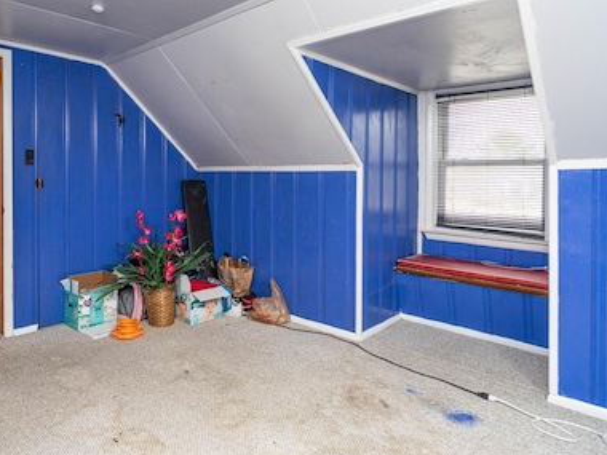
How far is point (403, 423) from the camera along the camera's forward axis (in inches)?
90.8

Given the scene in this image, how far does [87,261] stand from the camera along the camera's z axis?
3467mm

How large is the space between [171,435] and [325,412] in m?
0.78

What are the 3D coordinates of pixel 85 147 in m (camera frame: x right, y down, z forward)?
(-1.82, -0.66, 3.36)

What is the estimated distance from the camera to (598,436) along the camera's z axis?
2393mm

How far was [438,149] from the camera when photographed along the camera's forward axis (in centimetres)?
423

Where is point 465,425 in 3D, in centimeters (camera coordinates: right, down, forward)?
(74, 94, 235)

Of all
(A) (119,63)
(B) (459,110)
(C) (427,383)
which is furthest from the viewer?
(B) (459,110)

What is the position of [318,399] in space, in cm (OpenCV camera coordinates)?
(6, 91, 246)

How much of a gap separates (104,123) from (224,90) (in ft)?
3.77

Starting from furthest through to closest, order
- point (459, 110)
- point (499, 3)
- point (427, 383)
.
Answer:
point (459, 110) > point (427, 383) > point (499, 3)

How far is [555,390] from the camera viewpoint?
2685 mm

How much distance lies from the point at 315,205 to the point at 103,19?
2.05m

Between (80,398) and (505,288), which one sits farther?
(505,288)

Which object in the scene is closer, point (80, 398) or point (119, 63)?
point (80, 398)

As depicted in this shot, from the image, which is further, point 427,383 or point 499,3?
point 427,383

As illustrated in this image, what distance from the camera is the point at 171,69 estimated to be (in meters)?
3.24

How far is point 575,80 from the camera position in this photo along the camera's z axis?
7.38 ft

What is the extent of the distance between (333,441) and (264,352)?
1049mm

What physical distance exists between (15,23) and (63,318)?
2244mm

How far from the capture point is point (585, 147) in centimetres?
251

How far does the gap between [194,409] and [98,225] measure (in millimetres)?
1988

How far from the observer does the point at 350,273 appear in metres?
3.44
